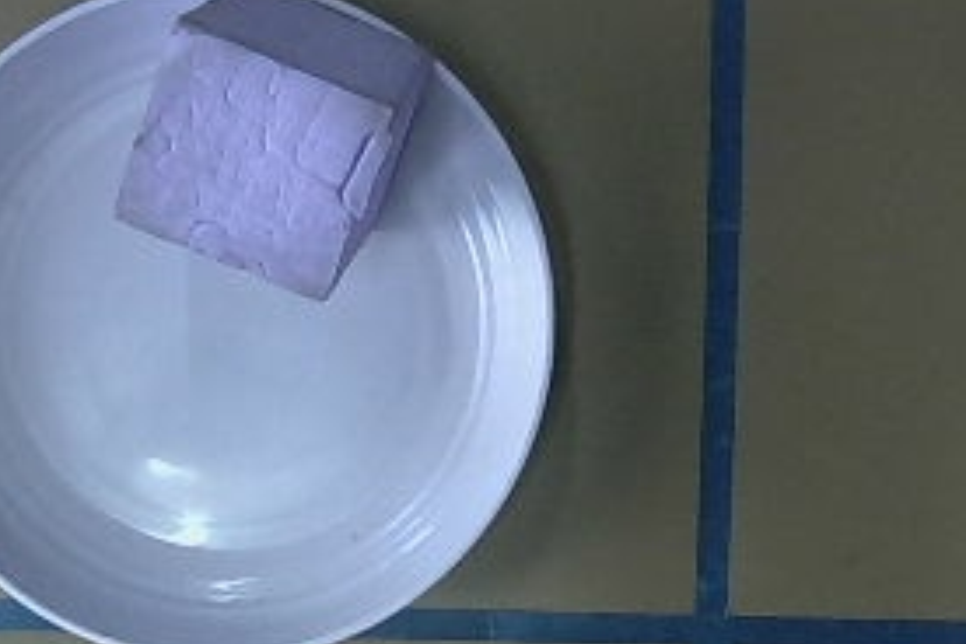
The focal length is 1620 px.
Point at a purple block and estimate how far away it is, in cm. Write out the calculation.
Position in the image: (281, 103)
Endpoints: (221, 258), (323, 5)
Size in pixels = sqrt((323 - 221)**2 + (258 - 5)**2) = 273 px
Real size ~ 7.8 cm
Distance = focal length * real size / size in pixels = 1620 * 7.8 / 273 = 46.3 cm
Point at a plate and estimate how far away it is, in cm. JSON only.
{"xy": [211, 467], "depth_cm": 49.5}
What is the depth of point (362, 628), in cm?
47.2
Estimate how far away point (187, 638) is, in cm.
48.2
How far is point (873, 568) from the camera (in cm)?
48.7
